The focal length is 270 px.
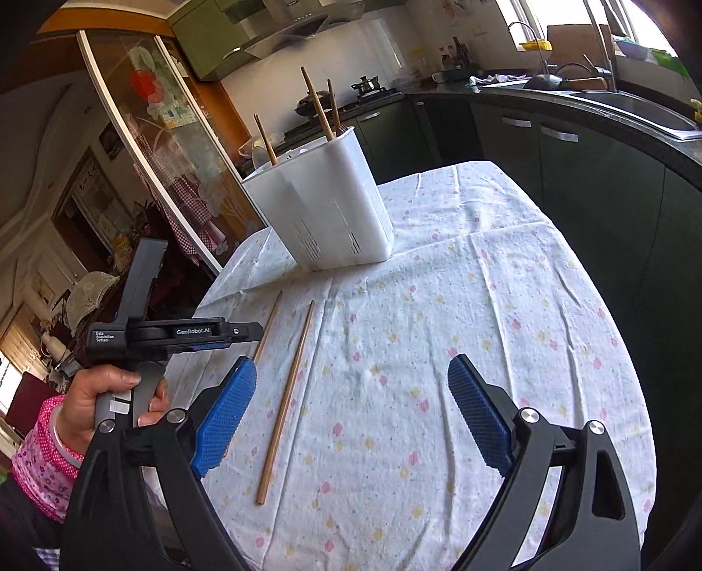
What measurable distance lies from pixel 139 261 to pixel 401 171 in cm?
193.9

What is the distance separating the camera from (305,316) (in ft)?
1.031

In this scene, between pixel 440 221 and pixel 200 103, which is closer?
pixel 440 221

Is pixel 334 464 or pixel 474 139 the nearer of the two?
pixel 334 464

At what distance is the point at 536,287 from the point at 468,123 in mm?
1001

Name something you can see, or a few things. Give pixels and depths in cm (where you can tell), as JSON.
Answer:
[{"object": "glass cabinet door", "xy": [145, 145]}, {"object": "holder", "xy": [325, 211], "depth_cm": 29.4}, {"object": "sink", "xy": [636, 105]}]

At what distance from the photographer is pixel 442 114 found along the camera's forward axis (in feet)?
3.535

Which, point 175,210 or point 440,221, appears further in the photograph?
point 175,210

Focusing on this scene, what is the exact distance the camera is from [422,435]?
0.167 m

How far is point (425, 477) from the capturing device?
0.144m

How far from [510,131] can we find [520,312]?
2.420ft

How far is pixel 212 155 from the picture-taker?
56.84 inches

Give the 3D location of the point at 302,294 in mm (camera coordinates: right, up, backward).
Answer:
(-60, -5, -351)

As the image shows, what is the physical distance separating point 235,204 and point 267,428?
1.653 metres

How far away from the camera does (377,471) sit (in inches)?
6.31

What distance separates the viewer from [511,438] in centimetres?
6.0

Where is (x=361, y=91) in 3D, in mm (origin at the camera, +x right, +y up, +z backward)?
(97, 1484, -1620)

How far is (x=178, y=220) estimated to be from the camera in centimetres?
102.2
